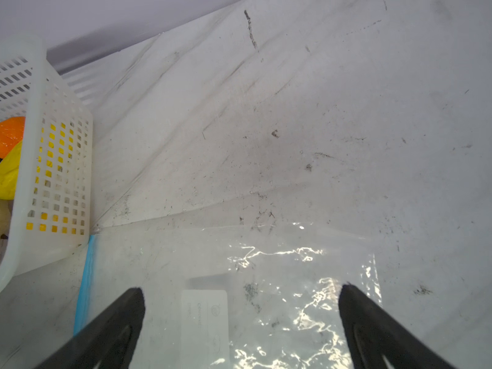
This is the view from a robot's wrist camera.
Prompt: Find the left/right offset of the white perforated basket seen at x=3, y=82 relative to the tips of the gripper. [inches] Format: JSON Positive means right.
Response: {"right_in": -11.7}

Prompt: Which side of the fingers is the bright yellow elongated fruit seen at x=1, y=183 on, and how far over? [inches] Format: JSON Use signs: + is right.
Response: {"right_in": -11.6}

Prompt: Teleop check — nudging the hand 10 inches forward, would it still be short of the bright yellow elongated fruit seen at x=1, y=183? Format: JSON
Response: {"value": false}

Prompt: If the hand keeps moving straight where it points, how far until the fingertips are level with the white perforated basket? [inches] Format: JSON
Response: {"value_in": 9.0}

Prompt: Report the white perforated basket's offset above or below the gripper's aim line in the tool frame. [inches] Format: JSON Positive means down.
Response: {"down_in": -2.8}

